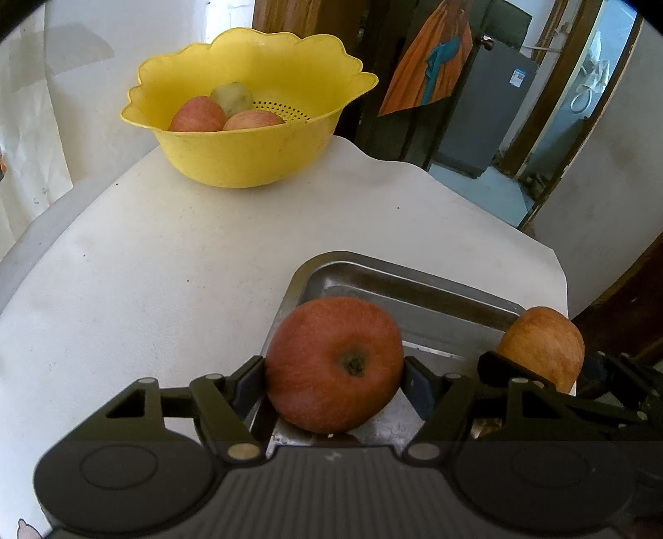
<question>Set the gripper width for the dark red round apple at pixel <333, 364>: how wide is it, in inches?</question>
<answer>Just about 2.3 inches.</answer>
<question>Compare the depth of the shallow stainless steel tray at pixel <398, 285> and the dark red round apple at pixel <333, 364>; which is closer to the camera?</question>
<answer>That would be the dark red round apple.</answer>
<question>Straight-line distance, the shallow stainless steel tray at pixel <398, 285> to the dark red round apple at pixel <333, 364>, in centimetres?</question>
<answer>Roughly 10.7 centimetres.</answer>
